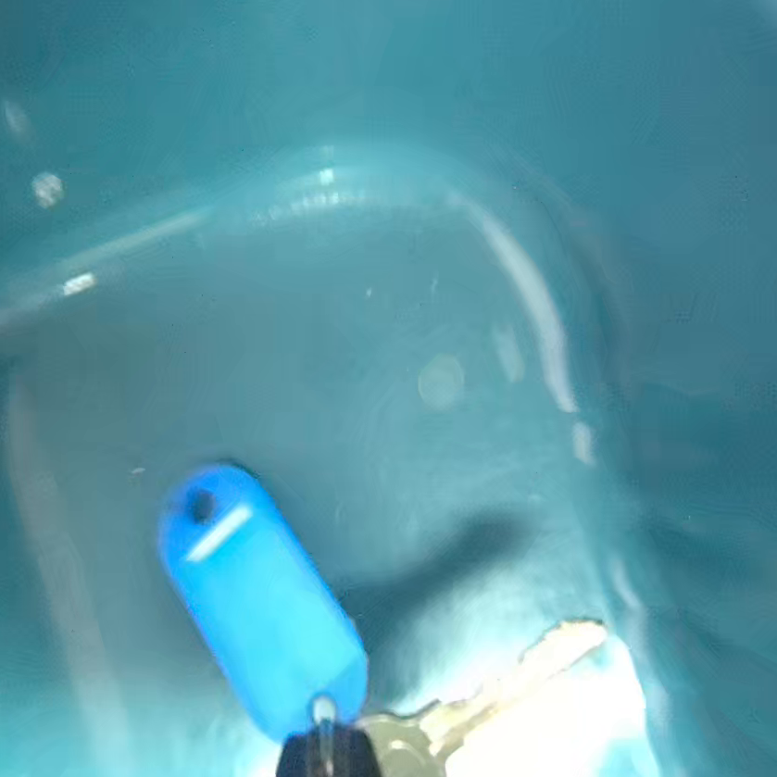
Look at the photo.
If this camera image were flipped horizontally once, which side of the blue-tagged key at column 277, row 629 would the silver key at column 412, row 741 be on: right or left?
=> left
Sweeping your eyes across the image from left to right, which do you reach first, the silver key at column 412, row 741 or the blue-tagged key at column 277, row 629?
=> the blue-tagged key
